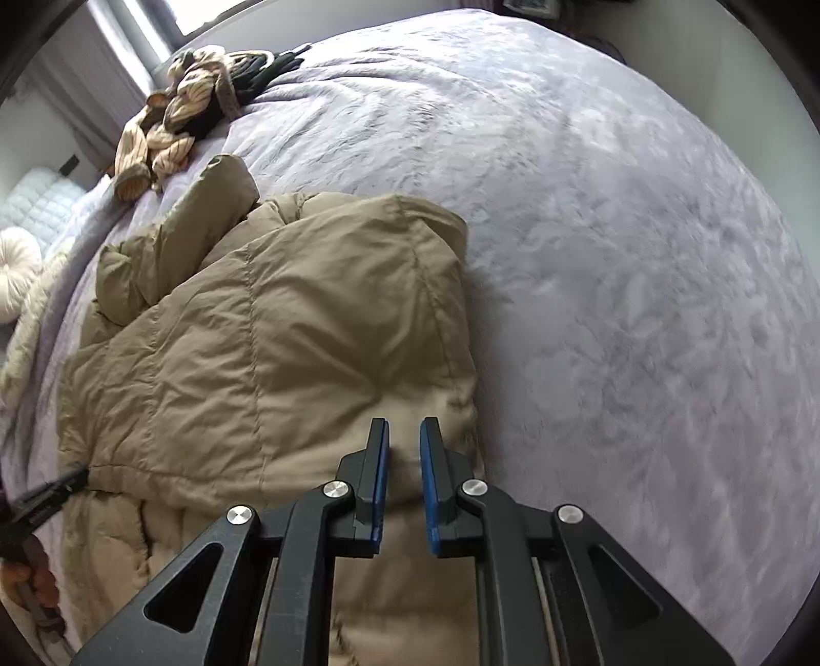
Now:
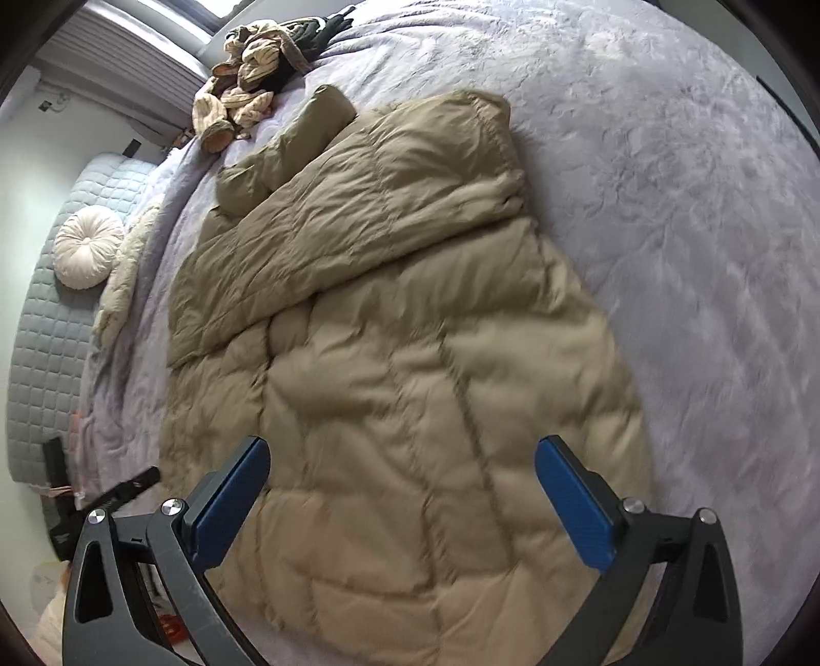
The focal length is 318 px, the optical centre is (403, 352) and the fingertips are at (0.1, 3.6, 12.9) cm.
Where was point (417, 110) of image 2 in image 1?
[324, 231]
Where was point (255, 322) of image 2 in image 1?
[129, 495]
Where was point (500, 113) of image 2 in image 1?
[453, 262]
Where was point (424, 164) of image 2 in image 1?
[318, 358]
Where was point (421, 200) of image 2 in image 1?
[308, 431]
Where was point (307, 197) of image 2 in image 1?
[168, 352]
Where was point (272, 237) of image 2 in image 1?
[133, 398]
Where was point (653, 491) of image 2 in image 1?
out of view
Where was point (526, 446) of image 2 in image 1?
out of view
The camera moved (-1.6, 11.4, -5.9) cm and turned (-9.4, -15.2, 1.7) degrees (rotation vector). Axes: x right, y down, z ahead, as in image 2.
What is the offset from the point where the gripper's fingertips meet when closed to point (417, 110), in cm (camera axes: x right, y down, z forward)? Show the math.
Match in image 1: (324, 231)
Lens distortion: too large to triangulate
Estimated depth ≈ 20.9 cm
Right of the camera ≈ 1.2 cm
Down from the camera ≈ -20.3 cm
Offset = (right, down, depth) - fingertips = (1.2, -20.3, 20.9) - (0.1, 3.6, 12.9) = (1.1, -23.9, 8.0) cm
Between the fingers? no
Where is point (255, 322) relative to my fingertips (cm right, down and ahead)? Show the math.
Match in image 1: (129, 495)
Lens distortion: too large to triangulate
Estimated depth ≈ 27.0 cm
Right of the camera ≈ -13.7 cm
Down from the camera ≈ -2.8 cm
Offset = (right, down, depth) - fingertips = (-13.7, -2.8, 27.0) - (0.1, 3.6, 12.9) = (-13.8, -6.4, 14.1) cm
Between the fingers? no
